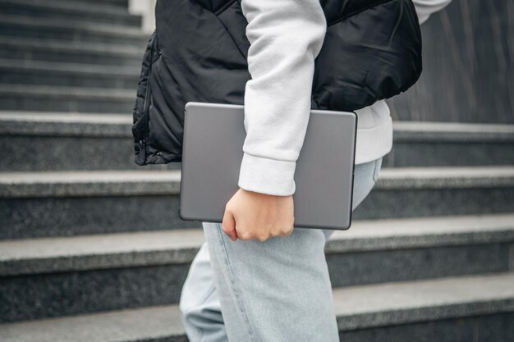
what depth is the gray tablet at pixel (227, 157) at
Measure in centimeters. Leave out the unit.
132
For this image, determine the depth of pixel (181, 0). Measure in centimeters. Leave out the unit.
136
How far from the camera would you say pixel (268, 256) is? Measure in centimeters. Leave out the unit.
137
How far away from the viewer does pixel (414, 64) sit? Measure in centimeters. Leave out the unit.
136
